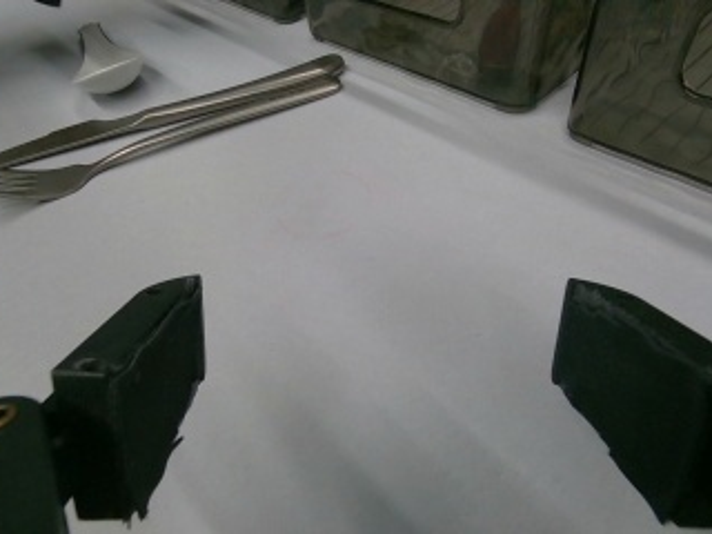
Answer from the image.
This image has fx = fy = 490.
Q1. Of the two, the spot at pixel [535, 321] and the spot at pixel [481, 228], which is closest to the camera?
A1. It's the spot at pixel [535, 321].

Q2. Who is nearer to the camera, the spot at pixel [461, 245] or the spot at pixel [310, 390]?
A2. The spot at pixel [310, 390], I think.

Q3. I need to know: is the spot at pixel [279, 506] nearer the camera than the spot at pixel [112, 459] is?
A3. no

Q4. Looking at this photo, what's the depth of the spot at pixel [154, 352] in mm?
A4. The spot at pixel [154, 352] sits about 71 millimetres away.

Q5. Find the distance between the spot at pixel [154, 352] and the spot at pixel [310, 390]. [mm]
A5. I'd say 77 millimetres.

